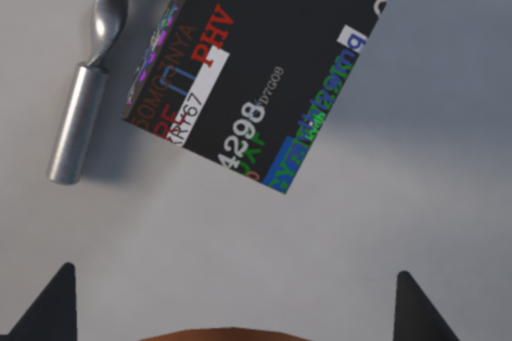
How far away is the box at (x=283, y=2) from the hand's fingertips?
approximately 7 centimetres
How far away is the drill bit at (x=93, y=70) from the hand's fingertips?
approximately 8 centimetres
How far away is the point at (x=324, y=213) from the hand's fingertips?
approximately 9 centimetres
